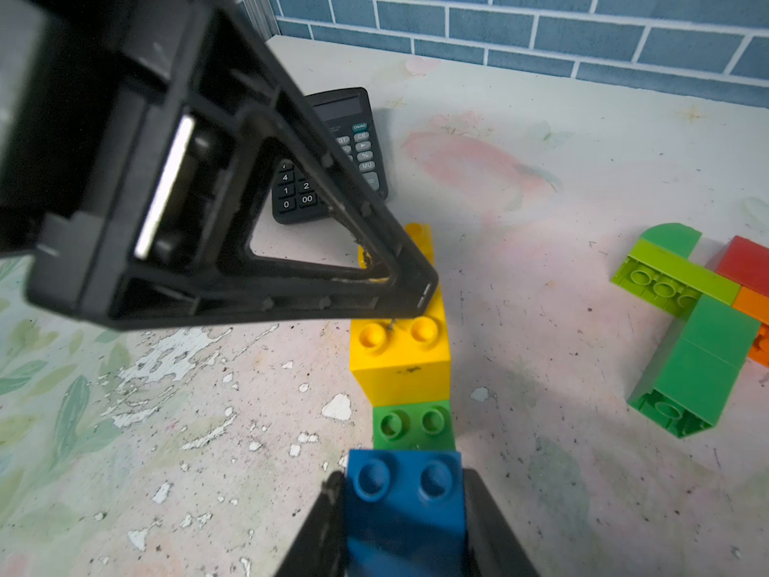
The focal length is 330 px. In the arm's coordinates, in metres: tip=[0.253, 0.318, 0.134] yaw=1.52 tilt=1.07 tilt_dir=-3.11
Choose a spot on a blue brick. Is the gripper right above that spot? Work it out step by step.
Blue brick: pixel (404, 494)
Spot straight below the gripper: (398, 484)
Offset right in the image ≈ 0.003 m
Offset up in the image ≈ -0.004 m
Image right, in the arm's axes = (cos(yaw), sin(yaw)) = (cos(1.52), sin(1.52)) = (0.051, 0.999)
Image up, in the arm's axes = (-sin(yaw), cos(yaw)) = (-0.999, 0.051)
Move = offset right · image right + offset up · image up = 0.003 · (0.051, 0.999) + (-0.004) · (-0.999, 0.051) = (0.004, 0.003) m
Goal = tip + move = (0.253, 0.318) + (0.004, 0.003) = (0.257, 0.321) m
Distance to move = √(0.004² + 0.003²) = 0.005 m
Lined up (within 0.02 m)? 0.005 < 0.02, so yes
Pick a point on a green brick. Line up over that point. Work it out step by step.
Green brick: pixel (413, 424)
Spot straight below the gripper: (398, 484)
Offset right in the image ≈ 0.003 m
Offset up in the image ≈ 0.020 m
Image right, in the arm's axes = (cos(yaw), sin(yaw)) = (cos(1.52), sin(1.52)) = (0.051, 0.999)
Image up, in the arm's axes = (-sin(yaw), cos(yaw)) = (-0.999, 0.051)
Move = offset right · image right + offset up · image up = 0.003 · (0.051, 0.999) + 0.020 · (-0.999, 0.051) = (-0.020, 0.004) m
Goal = tip + move = (0.253, 0.318) + (-0.020, 0.004) = (0.233, 0.322) m
Distance to move = √((-0.020)² + 0.004²) = 0.02040 m
Lined up before moving (within 0.02 m)? 0.02040 ≥ 0.02, so no
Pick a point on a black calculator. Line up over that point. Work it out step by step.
Black calculator: pixel (365, 146)
Spot straight below the gripper: (398, 484)
Offset right in the image ≈ -0.052 m
Offset up in the image ≈ 0.318 m
Image right, in the arm's axes = (cos(yaw), sin(yaw)) = (cos(1.52), sin(1.52)) = (0.051, 0.999)
Image up, in the arm's axes = (-sin(yaw), cos(yaw)) = (-0.999, 0.051)
Move = offset right · image right + offset up · image up = -0.052 · (0.051, 0.999) + 0.318 · (-0.999, 0.051) = (-0.320, -0.036) m
Goal = tip + move = (0.253, 0.318) + (-0.320, -0.036) = (-0.067, 0.282) m
Distance to move = √((-0.320)² + (-0.036)²) = 0.322 m
Lined up before moving (within 0.02 m)? 0.322 ≥ 0.02, so no
